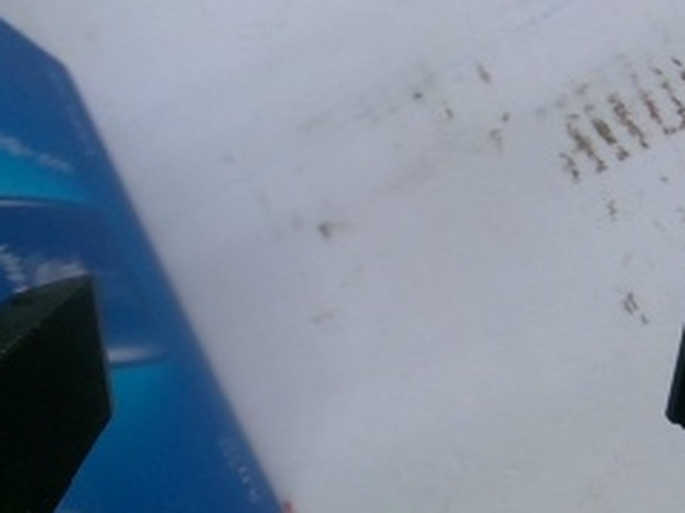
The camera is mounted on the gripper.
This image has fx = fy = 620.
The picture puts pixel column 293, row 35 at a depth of 11.8 inches.
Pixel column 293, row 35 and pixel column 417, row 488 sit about 8.8 inches from each other.
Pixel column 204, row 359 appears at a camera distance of 11.5 inches.
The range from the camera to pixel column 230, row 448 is 10.5 inches.
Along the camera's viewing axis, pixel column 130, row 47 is 11.9 inches out.
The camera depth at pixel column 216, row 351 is 11.7 inches.
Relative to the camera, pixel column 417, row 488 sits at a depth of 11.4 inches.
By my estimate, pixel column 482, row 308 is 11.5 inches from the camera.
